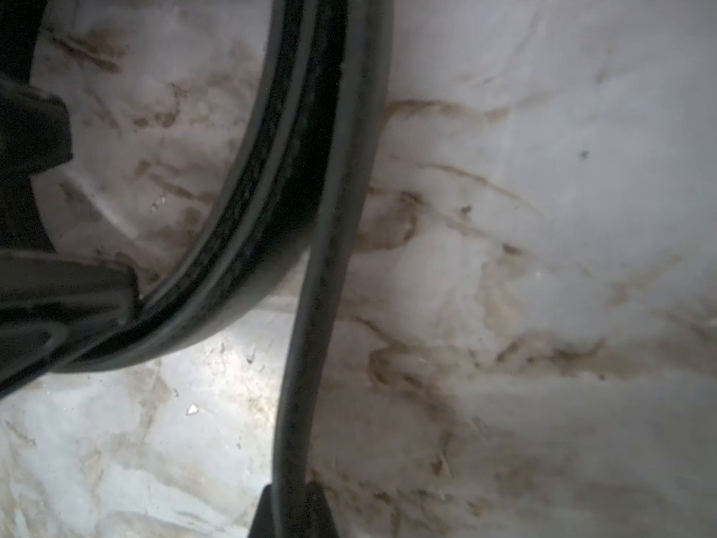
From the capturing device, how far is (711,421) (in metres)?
0.082

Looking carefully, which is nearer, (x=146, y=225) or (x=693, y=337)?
(x=693, y=337)

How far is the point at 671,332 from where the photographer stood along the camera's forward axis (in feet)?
0.270

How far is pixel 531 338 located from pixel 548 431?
0.019 metres

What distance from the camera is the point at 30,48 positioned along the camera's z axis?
0.115 m

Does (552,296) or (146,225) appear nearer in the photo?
(552,296)

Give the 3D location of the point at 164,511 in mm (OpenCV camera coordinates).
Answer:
(-63, 73, 111)

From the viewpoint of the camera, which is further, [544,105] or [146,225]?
[146,225]

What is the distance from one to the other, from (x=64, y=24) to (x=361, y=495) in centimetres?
16.0

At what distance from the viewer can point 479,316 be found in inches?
3.51

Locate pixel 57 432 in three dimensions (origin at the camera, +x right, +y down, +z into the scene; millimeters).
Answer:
(-111, 56, 121)

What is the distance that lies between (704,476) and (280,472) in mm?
80

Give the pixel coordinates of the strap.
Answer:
[322, 279]

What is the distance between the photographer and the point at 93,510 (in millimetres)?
119

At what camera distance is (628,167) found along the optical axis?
8.3 centimetres

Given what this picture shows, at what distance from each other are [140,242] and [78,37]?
2.56 inches

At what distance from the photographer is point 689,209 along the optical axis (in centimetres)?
8.1

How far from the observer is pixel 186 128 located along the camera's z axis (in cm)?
10.4
